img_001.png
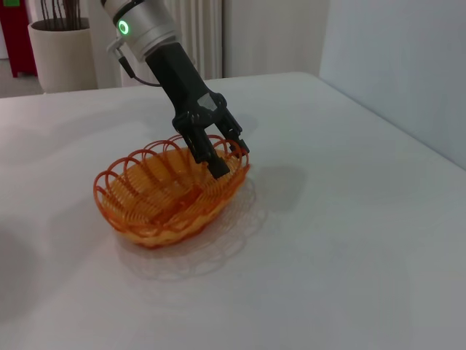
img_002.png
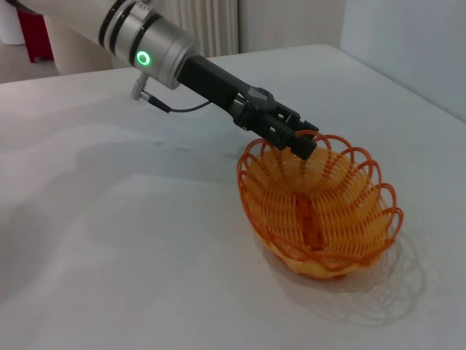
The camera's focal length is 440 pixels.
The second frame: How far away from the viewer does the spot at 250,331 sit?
roughly 11.6 inches
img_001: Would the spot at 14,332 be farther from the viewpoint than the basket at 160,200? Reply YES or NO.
NO
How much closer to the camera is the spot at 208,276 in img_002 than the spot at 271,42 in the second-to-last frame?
44.8 inches
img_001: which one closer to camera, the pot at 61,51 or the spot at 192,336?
the spot at 192,336
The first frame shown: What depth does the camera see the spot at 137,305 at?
roughly 13.4 inches
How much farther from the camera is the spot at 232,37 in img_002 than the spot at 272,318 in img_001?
61.7 inches
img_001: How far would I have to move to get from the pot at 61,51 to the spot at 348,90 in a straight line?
roughly 58.1 inches
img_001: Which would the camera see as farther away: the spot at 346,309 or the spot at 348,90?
the spot at 348,90
